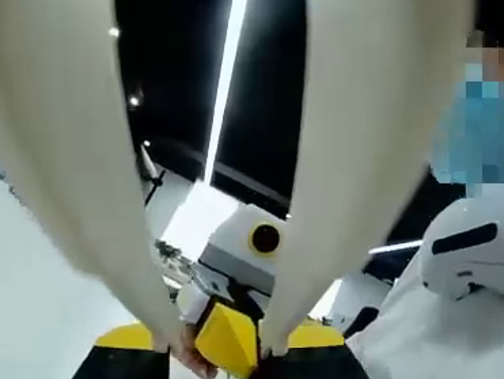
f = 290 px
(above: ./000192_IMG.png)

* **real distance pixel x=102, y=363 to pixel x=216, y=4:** 9.4 feet
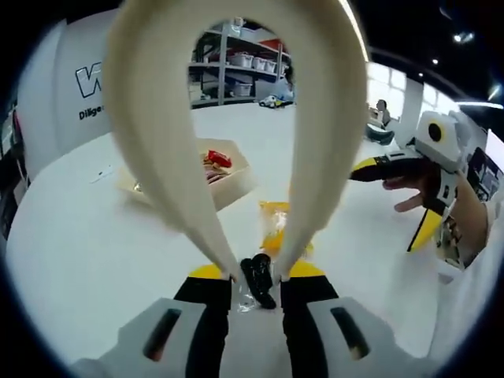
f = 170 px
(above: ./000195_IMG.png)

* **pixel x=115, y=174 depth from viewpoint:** 0.8 feet
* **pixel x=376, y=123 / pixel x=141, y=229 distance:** 11.4 feet
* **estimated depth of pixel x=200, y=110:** 2.9 feet
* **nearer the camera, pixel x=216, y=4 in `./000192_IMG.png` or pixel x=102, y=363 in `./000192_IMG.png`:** Pixel x=102, y=363 in `./000192_IMG.png`
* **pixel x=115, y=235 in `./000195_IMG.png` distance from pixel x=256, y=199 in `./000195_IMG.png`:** 0.6 feet
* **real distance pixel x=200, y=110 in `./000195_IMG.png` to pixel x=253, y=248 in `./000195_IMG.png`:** 3.2 feet
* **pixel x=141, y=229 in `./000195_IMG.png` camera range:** 0.5 feet
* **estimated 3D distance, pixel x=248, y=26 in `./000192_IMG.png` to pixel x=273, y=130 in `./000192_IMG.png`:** 4.8 feet
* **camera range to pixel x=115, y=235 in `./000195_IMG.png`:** 0.5 feet
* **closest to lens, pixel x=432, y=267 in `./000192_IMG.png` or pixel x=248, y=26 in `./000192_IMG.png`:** Pixel x=432, y=267 in `./000192_IMG.png`
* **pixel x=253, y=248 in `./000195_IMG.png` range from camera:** 0.5 feet
